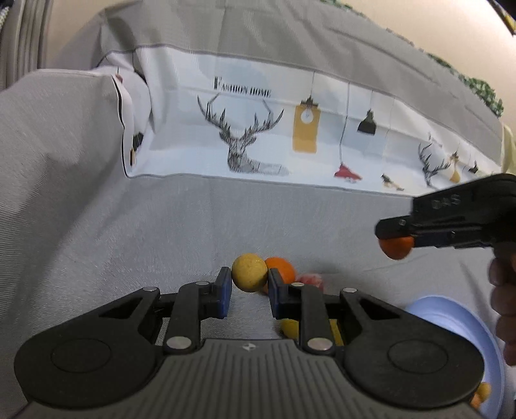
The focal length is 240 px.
Measured across, the small yellow fruit at pixel (250,268) comes to 2.1 centimetres.
The small yellow fruit at pixel (250,268) lies at roughly 14.0 centimetres from the camera.
Measured from the camera, the small orange at pixel (398,248) is 18.7 centimetres away.
